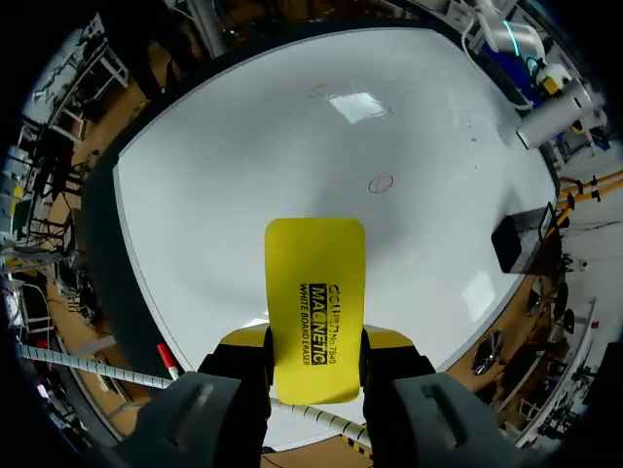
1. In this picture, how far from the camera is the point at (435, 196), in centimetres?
22.9 cm.
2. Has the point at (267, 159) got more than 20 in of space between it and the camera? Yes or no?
No.
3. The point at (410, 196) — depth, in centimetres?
22.8 cm.
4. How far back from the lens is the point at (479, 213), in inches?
9.0 in.
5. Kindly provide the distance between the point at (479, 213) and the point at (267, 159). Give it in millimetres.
303 mm.
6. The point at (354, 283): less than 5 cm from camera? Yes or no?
No.
